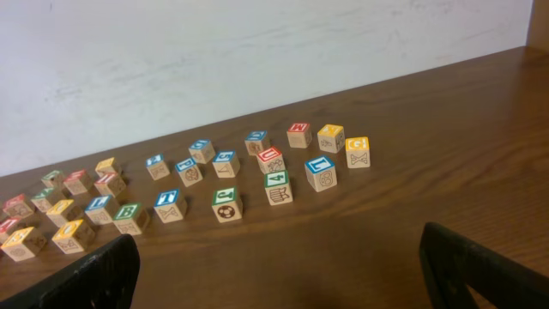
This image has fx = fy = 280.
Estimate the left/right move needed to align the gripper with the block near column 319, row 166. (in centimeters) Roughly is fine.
Lining my fingers up with the block near column 319, row 166 takes a sideways move of 6cm right.
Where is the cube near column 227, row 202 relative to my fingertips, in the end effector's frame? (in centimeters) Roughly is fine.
Measured from the fingertips in the gripper frame, the cube near column 227, row 202 lies 5cm left, 12cm down and 21cm forward.
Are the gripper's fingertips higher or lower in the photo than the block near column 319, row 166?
The gripper's fingertips are lower in the photo.
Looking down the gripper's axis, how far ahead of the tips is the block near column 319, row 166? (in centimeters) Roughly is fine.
The along-axis distance from the fingertips to the block near column 319, row 166 works out to 24cm.
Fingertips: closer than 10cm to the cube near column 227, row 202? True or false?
False
